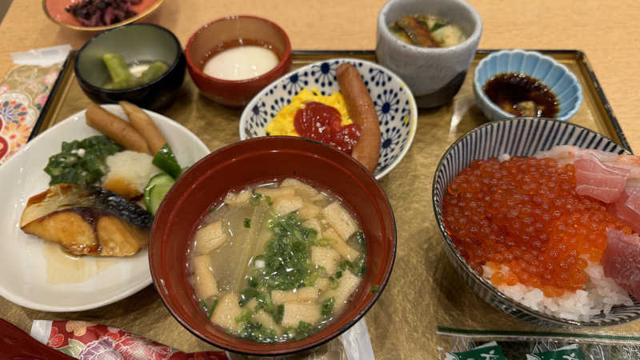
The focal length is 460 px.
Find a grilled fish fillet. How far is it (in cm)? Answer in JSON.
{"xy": [87, 221], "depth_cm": 24.1}
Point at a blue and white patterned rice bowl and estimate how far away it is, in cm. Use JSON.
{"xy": [326, 84], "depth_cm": 33.6}
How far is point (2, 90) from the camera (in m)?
0.36
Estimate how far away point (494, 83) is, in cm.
32.3
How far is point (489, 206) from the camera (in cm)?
22.8
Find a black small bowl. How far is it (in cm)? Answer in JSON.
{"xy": [132, 53], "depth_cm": 35.2}
